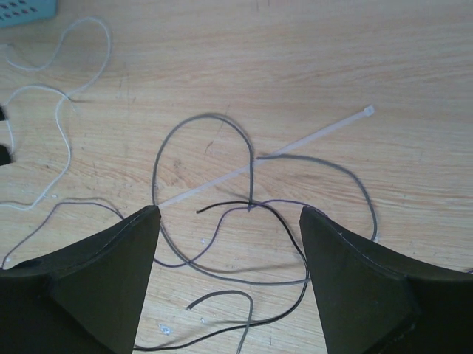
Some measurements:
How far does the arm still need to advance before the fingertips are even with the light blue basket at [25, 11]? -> 33.8 cm
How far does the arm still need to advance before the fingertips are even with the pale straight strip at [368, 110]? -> 14.9 cm
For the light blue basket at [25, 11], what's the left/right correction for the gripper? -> Left by 28.1 cm
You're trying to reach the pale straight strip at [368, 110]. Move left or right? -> Right
